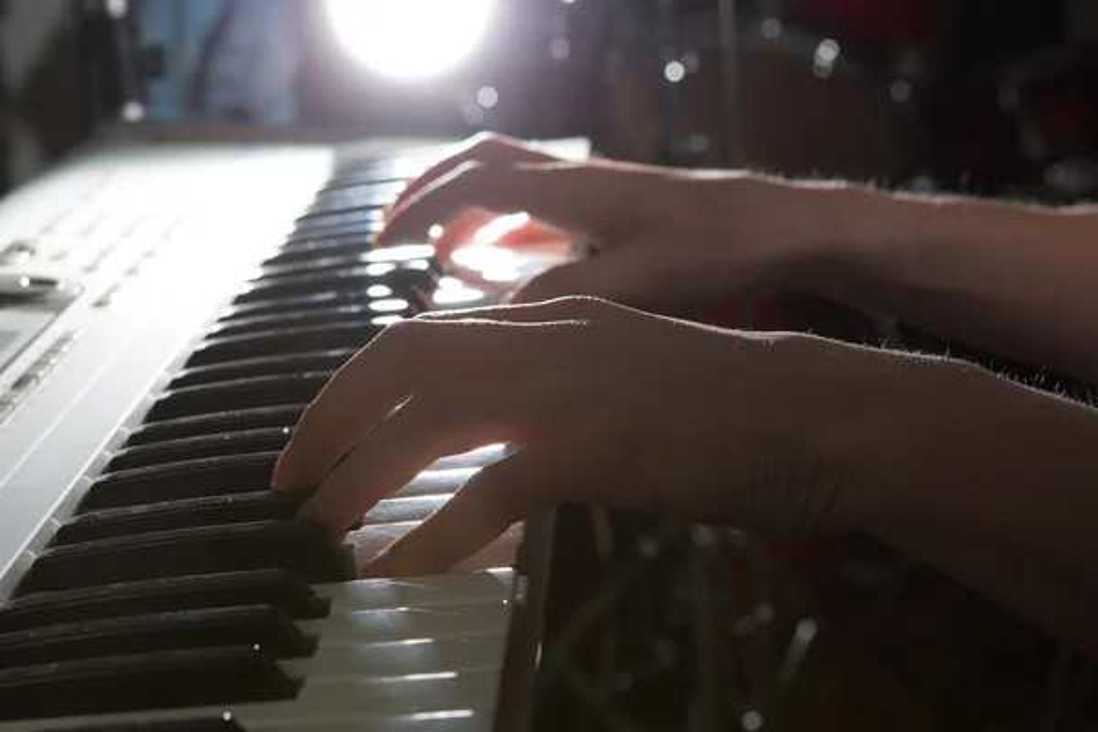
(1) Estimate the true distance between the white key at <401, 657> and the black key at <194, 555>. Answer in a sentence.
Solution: Going straight from the white key at <401, 657> to the black key at <194, 555> covers 74mm.
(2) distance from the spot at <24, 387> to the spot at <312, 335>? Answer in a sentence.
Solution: From the spot at <24, 387> to the spot at <312, 335> it is 94mm.
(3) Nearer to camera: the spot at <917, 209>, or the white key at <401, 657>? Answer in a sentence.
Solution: Of the spot at <917, 209> and the white key at <401, 657>, the shallower in depth is the white key at <401, 657>.
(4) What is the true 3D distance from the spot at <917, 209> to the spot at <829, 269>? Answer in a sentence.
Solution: The real-world distance between the spot at <917, 209> and the spot at <829, 269> is approximately 41mm.
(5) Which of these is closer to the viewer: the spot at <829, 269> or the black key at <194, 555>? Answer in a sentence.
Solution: Of the black key at <194, 555> and the spot at <829, 269>, the one nearer the lens is the black key at <194, 555>.
